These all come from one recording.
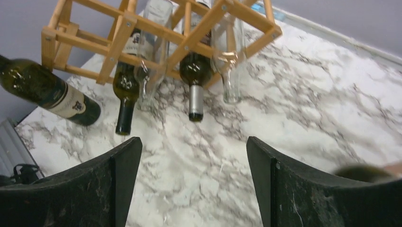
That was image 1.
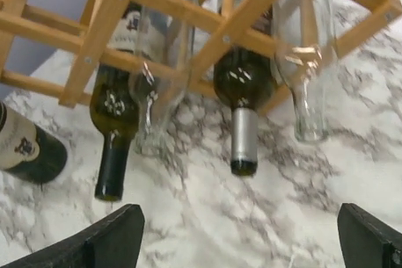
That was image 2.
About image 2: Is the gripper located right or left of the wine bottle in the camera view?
Right.
